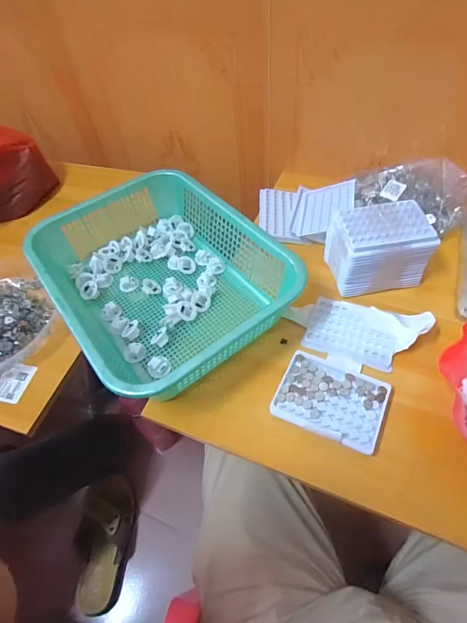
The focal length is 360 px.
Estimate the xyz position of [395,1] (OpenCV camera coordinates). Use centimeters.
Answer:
(23.8, -45.5, 53.3)

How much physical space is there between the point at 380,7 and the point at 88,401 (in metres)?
0.977

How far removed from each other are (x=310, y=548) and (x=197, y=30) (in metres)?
0.849

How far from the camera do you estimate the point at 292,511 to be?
48.5 centimetres

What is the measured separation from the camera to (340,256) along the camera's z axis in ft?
1.840

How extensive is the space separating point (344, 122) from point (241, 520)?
0.690 m

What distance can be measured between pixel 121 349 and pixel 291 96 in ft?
1.830

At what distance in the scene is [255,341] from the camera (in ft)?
1.796

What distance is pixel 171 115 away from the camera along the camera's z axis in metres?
0.825

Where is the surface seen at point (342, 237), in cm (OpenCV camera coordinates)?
(16.0, -10.9, 53.5)

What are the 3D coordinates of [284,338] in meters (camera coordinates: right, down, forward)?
(0.078, 0.041, 0.552)

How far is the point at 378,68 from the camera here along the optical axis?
0.601m

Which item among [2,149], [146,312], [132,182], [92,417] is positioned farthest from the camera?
[92,417]

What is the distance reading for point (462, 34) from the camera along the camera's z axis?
53.0cm

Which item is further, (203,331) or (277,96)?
(277,96)

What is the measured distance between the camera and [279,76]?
666 mm

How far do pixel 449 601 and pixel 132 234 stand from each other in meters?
0.714

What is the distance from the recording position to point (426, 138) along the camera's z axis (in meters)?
0.644

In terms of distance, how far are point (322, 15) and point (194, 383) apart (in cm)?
60.7

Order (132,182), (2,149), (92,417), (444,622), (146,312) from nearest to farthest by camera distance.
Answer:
(444,622), (146,312), (132,182), (2,149), (92,417)

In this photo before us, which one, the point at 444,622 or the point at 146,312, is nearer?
the point at 444,622

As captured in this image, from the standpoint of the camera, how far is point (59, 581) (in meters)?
0.807
